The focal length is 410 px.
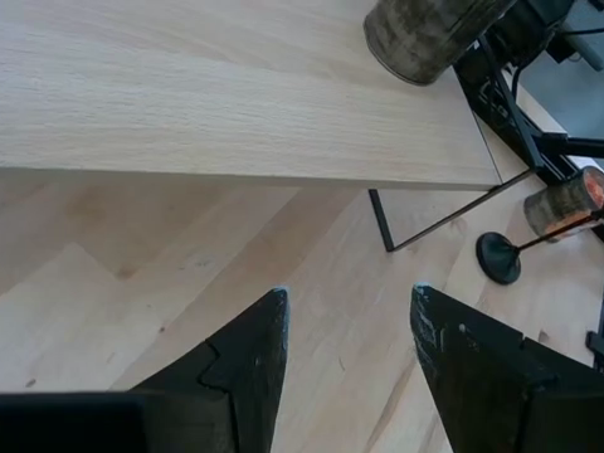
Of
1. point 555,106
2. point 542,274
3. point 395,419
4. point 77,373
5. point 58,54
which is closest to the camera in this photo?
point 58,54

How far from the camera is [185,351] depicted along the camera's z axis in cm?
30.3

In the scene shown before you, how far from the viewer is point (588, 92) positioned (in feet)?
9.683

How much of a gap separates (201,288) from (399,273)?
207 millimetres

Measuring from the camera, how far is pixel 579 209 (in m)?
0.511

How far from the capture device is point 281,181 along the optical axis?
0.229m

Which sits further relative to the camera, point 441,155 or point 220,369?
point 441,155

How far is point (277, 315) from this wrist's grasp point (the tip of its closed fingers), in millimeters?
27

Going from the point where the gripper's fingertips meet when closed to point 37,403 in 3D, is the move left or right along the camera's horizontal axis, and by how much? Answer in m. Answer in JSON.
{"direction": "left", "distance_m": 0.035}

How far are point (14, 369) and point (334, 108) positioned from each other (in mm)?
261

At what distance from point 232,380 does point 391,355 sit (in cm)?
34.7

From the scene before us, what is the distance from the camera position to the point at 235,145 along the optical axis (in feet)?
0.721

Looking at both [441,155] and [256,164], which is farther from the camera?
[441,155]

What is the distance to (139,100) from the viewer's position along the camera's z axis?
20.5 centimetres

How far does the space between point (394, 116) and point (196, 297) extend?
0.204 meters

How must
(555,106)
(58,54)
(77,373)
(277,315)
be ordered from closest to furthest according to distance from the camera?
(277,315), (58,54), (77,373), (555,106)

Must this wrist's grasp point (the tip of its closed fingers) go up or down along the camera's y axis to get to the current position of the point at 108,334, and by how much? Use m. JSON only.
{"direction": "down", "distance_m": 0.055}

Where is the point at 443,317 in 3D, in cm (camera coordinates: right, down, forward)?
(3.0, 1.9, 8.5)

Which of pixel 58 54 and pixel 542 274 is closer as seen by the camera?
pixel 58 54

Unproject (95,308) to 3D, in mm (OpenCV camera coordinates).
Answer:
(-146, 58, 288)

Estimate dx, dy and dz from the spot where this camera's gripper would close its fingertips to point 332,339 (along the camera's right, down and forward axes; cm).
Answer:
(1.5, 8.0, 25.1)

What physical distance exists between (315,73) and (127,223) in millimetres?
184

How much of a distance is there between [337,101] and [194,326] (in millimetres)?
196

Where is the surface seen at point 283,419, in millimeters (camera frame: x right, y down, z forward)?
(-14, 150, 313)

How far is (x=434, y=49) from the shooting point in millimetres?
288

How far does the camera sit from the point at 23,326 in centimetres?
26.6

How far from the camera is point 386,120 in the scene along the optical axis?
0.933 ft
